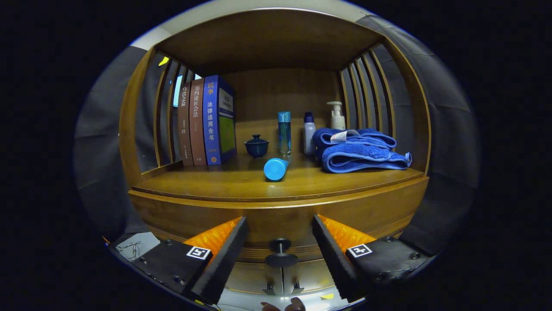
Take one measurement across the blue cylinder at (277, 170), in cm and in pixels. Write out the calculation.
Physical size ≈ 3.2 cm
Opposite edges: (264, 166), (285, 173)
Size in the image = √((285 − 264)² + (173 − 166)²) = 22 px
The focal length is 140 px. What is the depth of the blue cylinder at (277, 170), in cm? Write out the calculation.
Depth = focal length × physical size ÷ size in the image = 140 × 3.2 ÷ 22 = 20.4 cm
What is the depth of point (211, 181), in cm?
20.2
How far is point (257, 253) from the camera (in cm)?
13.9
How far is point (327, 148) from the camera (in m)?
0.226
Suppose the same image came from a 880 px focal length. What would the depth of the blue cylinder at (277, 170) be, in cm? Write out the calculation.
Depth = focal length × physical size ÷ size in the image = 880 × 3.2 ÷ 22 = 128.0 cm
